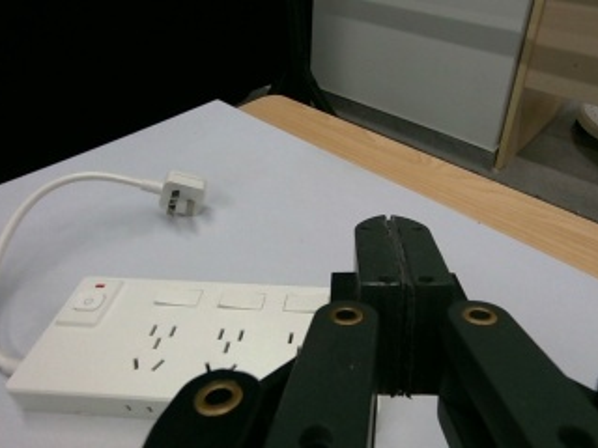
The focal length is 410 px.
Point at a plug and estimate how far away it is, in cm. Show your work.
Position in the image: (184, 189)
Edges: (161, 191), (203, 198)
Span in pixels = √((203 − 161)² + (198 − 191)²) = 43 px
Physical span ≈ 3.6 cm
Distance from the camera = focal length × physical span / span in pixels = 410 × 3.6 / 43 = 34.3 cm
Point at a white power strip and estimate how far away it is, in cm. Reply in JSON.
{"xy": [139, 333], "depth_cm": 25.4}
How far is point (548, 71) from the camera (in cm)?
123.5
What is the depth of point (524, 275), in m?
0.317
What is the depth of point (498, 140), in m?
1.441
